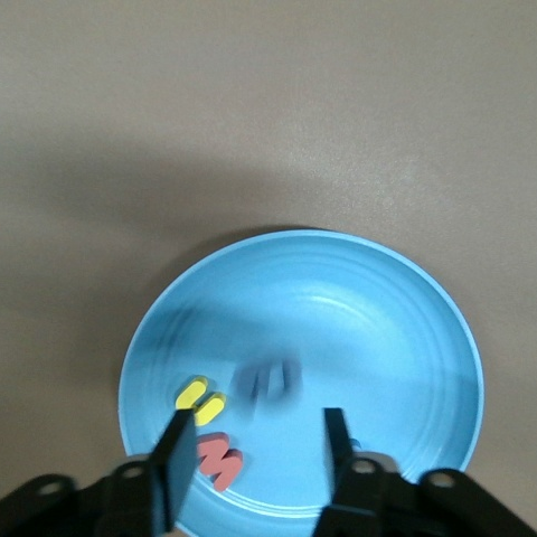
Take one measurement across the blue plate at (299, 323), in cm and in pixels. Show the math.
Real span ≈ 19.1 cm
Edges: (126, 451), (458, 309)
Span in the image = √((458 - 126)² + (451 - 309)²) = 361 px
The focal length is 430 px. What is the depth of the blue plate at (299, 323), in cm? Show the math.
Depth = focal length · real span / span in the image = 430 · 19.1 / 361 = 22.8 cm
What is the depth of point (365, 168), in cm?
23.3
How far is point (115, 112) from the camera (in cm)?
22.2
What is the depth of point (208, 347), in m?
0.242
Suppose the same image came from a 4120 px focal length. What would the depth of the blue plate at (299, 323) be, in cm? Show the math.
Depth = focal length · real span / span in the image = 4120 · 19.1 / 361 = 218.0 cm
